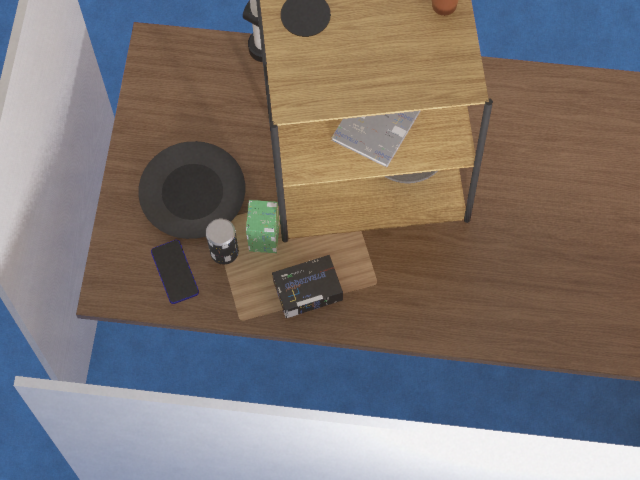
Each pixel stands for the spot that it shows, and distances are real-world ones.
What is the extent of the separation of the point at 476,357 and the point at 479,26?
1.604 m

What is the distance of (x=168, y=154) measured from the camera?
11.492ft

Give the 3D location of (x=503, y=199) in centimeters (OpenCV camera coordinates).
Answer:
(42.8, -9.4, 346.0)

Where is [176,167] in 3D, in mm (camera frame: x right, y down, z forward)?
(-338, -171, 3500)

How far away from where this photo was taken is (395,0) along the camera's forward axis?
9.835 feet

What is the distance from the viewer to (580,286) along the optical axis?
3373 millimetres

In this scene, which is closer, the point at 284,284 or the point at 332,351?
the point at 284,284

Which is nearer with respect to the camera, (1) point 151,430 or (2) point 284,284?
(1) point 151,430

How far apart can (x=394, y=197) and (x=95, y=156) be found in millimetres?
959

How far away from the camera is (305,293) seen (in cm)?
332.0

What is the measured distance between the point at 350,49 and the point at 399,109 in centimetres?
16.5

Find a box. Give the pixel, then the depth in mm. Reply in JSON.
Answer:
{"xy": [307, 286], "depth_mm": 3326}

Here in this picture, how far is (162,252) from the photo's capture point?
11.202ft

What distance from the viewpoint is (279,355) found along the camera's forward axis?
4.211 metres

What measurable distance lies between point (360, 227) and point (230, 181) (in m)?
0.325

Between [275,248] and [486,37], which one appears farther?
[486,37]

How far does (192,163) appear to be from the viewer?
11.495 feet

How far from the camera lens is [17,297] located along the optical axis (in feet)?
11.022
